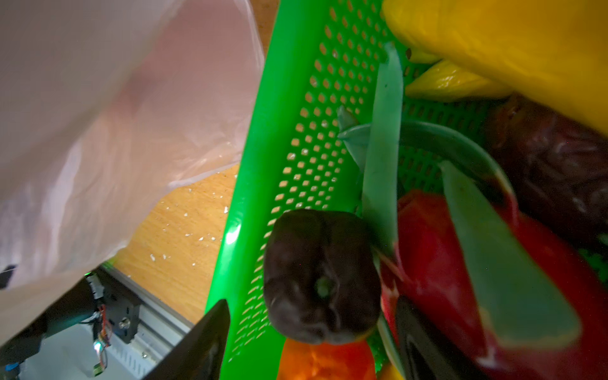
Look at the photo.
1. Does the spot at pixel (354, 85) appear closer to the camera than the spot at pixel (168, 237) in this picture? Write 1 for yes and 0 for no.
1
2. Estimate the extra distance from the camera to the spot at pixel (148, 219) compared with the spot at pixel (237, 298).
16.8 cm more distance.
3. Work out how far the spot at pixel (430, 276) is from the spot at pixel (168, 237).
My estimate is 30.6 cm.
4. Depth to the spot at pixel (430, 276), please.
About 8.3 cm.
